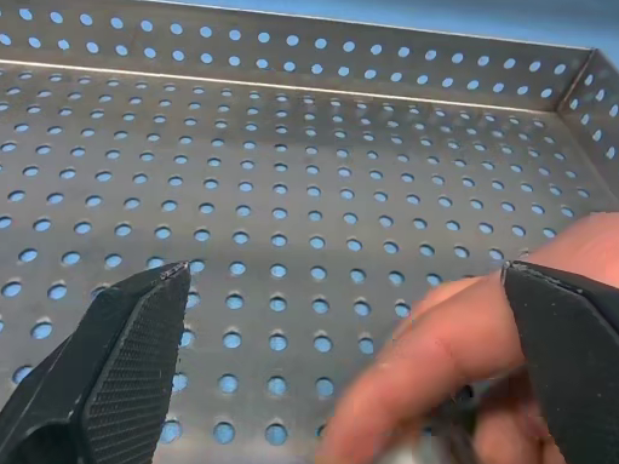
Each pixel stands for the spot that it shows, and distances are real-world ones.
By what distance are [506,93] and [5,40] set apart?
0.933 feet

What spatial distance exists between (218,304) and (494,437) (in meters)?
0.098

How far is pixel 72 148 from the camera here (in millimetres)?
216

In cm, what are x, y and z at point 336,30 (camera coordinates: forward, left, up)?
(25.4, -1.4, 10.8)

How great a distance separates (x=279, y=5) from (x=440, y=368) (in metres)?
0.301

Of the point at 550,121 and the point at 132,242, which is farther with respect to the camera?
the point at 550,121

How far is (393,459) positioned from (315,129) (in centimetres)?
16.5

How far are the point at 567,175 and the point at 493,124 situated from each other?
0.049m

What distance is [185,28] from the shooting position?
0.247 meters

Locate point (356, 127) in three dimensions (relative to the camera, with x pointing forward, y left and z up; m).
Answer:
(0.256, -0.025, 0.056)

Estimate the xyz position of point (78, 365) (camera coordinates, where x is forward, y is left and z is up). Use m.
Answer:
(0.063, 0.031, -0.018)

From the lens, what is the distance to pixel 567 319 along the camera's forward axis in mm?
82

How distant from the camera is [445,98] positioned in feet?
0.936

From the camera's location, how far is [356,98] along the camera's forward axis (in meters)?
0.275

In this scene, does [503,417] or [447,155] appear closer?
[503,417]

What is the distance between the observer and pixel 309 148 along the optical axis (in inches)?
9.46

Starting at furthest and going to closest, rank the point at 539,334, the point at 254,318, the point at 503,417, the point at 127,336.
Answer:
the point at 254,318, the point at 503,417, the point at 539,334, the point at 127,336

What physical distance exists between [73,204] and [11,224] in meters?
0.024

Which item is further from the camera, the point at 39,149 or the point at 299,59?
the point at 299,59

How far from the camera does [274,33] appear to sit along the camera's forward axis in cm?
25.2

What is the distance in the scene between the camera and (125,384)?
0.067 metres

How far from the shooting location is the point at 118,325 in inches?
2.74

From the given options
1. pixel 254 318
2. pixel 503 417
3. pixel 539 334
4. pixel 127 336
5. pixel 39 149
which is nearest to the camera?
pixel 127 336
